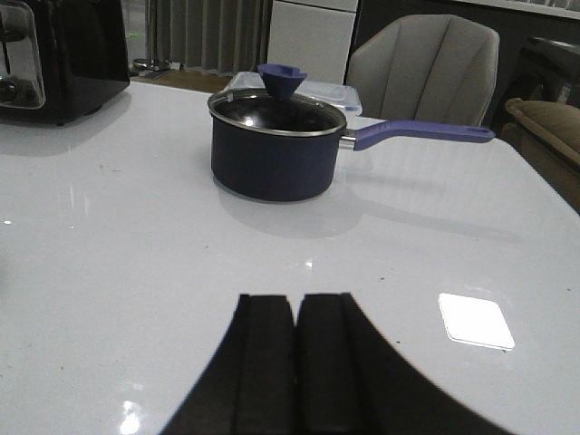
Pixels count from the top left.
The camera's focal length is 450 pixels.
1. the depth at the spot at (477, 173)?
75.3 centimetres.
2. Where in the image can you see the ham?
Ham not visible.
